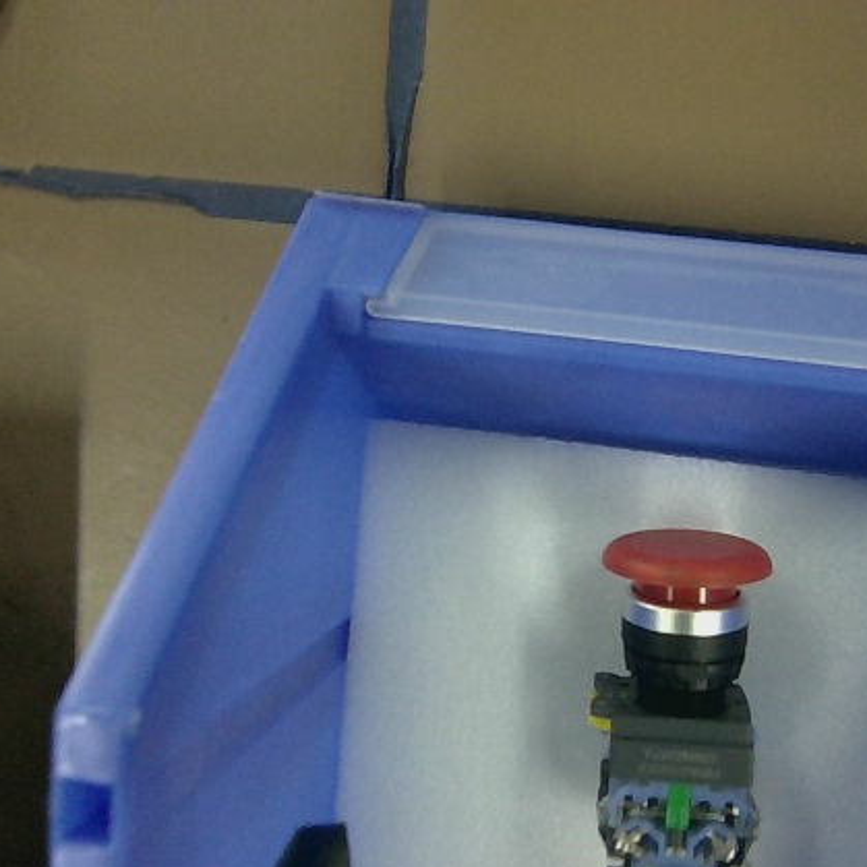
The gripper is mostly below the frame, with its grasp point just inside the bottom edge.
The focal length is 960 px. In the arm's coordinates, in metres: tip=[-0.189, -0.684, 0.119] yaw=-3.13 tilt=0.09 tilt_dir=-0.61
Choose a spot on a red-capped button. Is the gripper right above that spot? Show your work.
Red-capped button: pixel (683, 567)
Where the gripper would land: (641, 744)
Error right in the picture ≈ 0.010 m
Error up in the picture ≈ 0.041 m
Picture right, in the arm's axes = (cos(yaw), sin(yaw)) = (cos(-3.13), sin(-3.13)) = (-1.000, -0.012)
Picture up, in the arm's axes = (-sin(yaw), cos(yaw)) = (0.012, -1.000)
Move = error right × picture right + error up × picture up = 0.010 × (-1.000, -0.012) + 0.041 × (0.012, -1.000) = (-0.010, -0.041) m
New position = tip + move = (-0.189, -0.684) + (-0.010, -0.041) = (-0.199, -0.725) m
Length of the move = √((-0.010)² + (-0.041)²) = 0.042 m
Lined up (within 0.02 m)? 0.042 ≥ 0.02, so no
